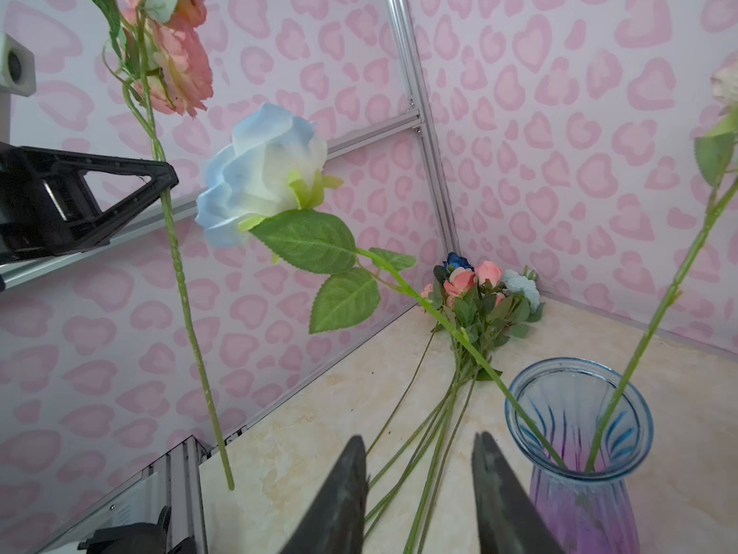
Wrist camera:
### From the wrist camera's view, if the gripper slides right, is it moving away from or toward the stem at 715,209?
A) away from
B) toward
B)

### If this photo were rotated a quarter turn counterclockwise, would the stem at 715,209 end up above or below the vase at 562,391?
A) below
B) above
B)

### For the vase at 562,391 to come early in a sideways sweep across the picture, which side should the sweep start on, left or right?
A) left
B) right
B)

